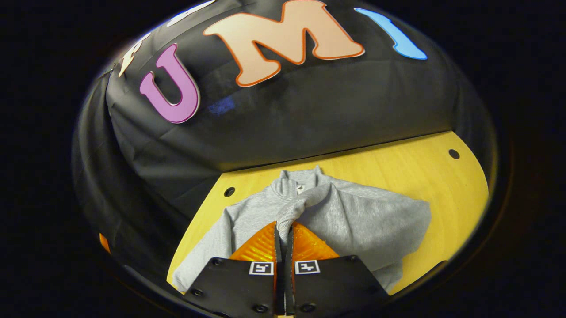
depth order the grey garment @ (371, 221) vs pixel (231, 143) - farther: Pixel (231, 143).
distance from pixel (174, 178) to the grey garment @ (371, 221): 79 cm.
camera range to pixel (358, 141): 44 cm.
